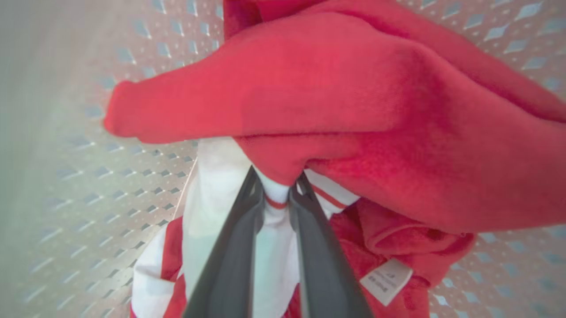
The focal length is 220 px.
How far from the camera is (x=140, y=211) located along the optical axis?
0.457 feet

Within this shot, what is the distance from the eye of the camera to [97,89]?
0.09m

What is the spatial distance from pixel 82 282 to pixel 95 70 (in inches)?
4.41

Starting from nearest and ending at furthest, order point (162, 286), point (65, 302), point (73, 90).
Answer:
point (73, 90) < point (65, 302) < point (162, 286)

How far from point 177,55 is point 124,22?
31mm

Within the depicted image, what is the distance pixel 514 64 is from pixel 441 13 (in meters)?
0.04

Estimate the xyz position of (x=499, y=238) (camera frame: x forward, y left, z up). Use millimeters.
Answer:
(113, -119, -48)

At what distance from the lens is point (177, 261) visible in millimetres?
153

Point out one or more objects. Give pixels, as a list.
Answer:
- clothing (353, 110)

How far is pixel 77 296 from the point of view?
108 mm

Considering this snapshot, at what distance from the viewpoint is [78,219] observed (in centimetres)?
9.9

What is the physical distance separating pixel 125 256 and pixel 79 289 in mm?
30

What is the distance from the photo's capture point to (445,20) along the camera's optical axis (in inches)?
4.08

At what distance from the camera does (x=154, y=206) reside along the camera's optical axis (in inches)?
5.92

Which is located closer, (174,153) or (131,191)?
(131,191)

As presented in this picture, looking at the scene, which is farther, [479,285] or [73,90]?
[479,285]

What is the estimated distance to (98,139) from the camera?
9.7 cm

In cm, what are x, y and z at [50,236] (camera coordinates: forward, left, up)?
(8.8, 10.1, -3.7)
